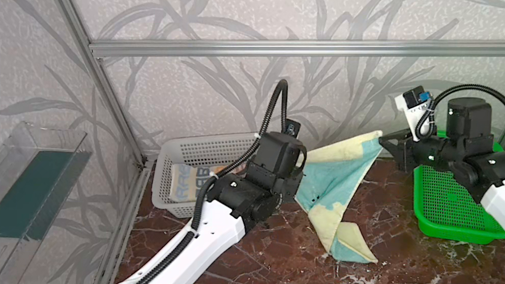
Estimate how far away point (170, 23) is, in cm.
93.8
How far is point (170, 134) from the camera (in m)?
1.209
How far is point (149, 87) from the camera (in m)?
1.074
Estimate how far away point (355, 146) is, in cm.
78.6
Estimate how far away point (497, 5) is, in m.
0.913
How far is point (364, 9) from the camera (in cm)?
91.7
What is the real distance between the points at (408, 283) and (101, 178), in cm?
89.5
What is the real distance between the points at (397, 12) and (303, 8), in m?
0.232
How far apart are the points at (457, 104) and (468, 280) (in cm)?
54.7
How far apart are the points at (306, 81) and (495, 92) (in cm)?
56.4
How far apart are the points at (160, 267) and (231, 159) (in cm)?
76.3
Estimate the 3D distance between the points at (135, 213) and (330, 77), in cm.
69.6
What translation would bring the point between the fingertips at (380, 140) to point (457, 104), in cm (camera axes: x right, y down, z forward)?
8.5, -3.2, -18.5
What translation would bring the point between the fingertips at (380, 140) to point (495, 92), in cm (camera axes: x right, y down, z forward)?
16.1, -5.9, -15.4
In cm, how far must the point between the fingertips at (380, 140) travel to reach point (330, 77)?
36.1
